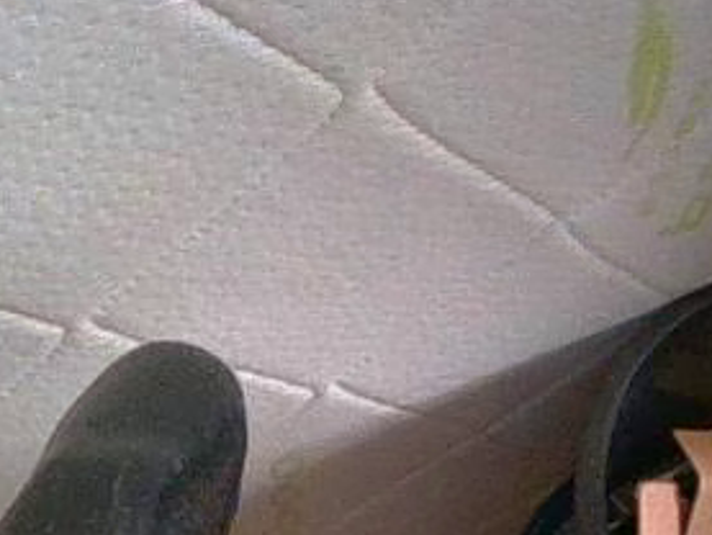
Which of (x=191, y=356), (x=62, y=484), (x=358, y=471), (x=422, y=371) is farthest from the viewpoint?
(x=358, y=471)

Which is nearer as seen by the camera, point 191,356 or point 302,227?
point 191,356

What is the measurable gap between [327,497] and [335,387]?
107 mm

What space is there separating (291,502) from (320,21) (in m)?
0.278

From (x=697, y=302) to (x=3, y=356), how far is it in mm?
265

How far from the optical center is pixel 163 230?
271 mm

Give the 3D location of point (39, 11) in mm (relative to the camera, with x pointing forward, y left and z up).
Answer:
(207, 60, 48)

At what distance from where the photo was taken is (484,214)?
12.43 inches

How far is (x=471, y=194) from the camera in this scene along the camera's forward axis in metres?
0.304

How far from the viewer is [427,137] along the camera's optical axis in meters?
0.276

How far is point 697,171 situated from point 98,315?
7.59 inches

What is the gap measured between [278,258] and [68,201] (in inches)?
2.64

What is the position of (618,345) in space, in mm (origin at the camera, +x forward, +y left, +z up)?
(434, -111, -33)

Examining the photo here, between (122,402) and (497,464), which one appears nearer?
(122,402)

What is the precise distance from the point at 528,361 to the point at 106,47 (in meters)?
0.244

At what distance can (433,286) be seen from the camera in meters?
0.342

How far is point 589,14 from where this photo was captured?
257mm

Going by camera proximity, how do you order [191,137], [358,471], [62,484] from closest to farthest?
[62,484]
[191,137]
[358,471]

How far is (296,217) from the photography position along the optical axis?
28.6 centimetres

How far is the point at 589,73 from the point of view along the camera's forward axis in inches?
10.88

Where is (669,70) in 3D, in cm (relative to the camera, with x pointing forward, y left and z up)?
(28.7, -8.6, 5.4)

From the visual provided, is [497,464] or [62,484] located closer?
[62,484]

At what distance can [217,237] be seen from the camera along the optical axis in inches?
11.09
